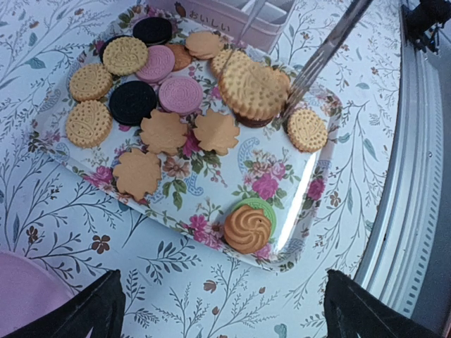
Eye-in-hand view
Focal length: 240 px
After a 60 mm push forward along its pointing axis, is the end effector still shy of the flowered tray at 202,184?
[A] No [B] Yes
[B] Yes
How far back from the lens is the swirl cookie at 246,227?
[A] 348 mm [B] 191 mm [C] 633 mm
[B] 191 mm
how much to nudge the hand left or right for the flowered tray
20 mm to the left
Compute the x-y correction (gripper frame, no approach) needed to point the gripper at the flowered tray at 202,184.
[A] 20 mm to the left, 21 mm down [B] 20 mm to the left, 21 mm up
[A] 20 mm to the left, 21 mm down
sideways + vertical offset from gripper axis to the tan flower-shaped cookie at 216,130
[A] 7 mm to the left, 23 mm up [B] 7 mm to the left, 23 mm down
[A] 7 mm to the left, 23 mm up
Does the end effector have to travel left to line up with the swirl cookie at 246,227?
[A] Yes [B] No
[B] No
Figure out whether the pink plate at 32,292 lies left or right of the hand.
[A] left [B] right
[A] left
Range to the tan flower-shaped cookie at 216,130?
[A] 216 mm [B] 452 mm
[A] 216 mm
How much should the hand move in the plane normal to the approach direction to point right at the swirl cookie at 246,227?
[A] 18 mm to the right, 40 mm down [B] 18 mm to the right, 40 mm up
[A] 18 mm to the right, 40 mm down
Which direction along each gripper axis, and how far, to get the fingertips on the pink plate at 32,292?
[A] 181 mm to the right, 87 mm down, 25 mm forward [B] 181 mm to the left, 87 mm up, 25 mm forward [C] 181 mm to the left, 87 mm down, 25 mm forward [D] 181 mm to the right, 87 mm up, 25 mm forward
[C] 181 mm to the left, 87 mm down, 25 mm forward
